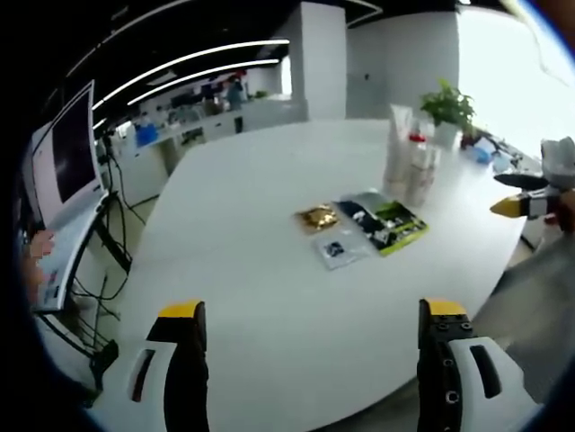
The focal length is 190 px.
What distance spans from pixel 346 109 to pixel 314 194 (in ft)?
11.662

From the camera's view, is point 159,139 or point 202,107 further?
point 202,107

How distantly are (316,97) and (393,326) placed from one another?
2.878m

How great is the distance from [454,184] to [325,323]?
0.515m

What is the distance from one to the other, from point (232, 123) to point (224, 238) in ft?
6.938

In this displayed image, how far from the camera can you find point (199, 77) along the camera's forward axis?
338.1 centimetres

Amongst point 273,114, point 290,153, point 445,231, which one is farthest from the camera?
point 273,114

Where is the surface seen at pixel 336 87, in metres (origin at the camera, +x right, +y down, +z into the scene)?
(0.440, -1.990, 2.321)

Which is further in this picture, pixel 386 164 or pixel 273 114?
pixel 273 114

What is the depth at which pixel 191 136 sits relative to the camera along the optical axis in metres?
3.250

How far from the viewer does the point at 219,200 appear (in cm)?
39.5

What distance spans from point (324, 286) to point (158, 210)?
17.90 inches

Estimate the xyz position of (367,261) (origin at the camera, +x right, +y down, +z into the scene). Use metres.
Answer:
(0.084, 0.056, 0.251)

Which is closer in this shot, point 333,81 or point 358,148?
point 358,148

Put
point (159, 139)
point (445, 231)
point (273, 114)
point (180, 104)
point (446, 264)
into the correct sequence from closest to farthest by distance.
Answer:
point (446, 264) < point (445, 231) < point (273, 114) < point (159, 139) < point (180, 104)

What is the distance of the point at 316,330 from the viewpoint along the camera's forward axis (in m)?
0.181

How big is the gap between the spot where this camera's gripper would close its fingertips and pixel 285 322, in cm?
9.3

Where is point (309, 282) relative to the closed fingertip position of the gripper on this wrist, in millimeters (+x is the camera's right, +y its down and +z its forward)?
(6, 26, 108)

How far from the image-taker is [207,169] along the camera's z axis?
55.7 centimetres

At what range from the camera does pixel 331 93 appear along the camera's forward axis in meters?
2.357

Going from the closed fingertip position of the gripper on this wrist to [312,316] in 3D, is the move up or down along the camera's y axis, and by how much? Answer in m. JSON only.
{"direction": "down", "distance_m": 0.056}

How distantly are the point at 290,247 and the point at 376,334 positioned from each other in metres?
0.170

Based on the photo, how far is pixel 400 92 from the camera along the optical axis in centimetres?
207.8

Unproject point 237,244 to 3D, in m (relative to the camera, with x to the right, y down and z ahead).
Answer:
(-0.111, 0.037, 0.289)

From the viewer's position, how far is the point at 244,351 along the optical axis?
161 millimetres

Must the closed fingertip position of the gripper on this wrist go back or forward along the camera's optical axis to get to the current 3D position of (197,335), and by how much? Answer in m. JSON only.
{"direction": "back", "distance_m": 0.061}

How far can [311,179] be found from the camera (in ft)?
1.449
